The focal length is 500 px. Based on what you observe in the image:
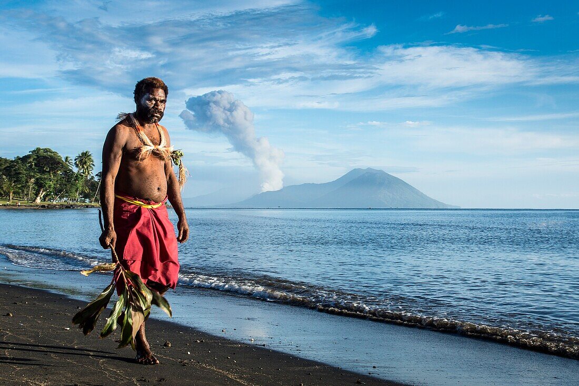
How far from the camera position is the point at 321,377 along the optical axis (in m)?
4.75

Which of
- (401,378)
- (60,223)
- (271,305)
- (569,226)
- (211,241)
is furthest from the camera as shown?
(569,226)

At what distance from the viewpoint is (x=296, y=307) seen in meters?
9.18

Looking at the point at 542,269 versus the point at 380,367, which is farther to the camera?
the point at 542,269

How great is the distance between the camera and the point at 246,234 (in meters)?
36.8

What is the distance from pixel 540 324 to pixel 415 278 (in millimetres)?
5552

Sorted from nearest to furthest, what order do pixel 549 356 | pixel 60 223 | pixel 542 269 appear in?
pixel 549 356
pixel 542 269
pixel 60 223

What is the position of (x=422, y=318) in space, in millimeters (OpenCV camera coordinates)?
(2141, 2018, 8062)

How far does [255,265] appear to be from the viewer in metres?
16.3

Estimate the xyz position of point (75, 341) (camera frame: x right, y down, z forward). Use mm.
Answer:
(-2320, 1610, 5449)

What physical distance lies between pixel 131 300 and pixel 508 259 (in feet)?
64.6

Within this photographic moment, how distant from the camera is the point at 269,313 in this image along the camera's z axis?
8375 mm

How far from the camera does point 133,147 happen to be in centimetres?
454

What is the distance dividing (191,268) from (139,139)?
422 inches

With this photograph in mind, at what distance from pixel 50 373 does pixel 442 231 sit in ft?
151

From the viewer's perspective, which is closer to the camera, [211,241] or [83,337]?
[83,337]

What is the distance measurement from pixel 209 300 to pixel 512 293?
685cm

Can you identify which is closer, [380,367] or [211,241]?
[380,367]

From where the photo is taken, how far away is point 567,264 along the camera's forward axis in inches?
750

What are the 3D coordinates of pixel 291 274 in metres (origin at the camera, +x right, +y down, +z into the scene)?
(0.05, 2.26, 13.92)

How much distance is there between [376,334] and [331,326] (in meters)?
0.73

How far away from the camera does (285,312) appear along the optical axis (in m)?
8.56

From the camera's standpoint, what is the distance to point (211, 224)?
56750 millimetres
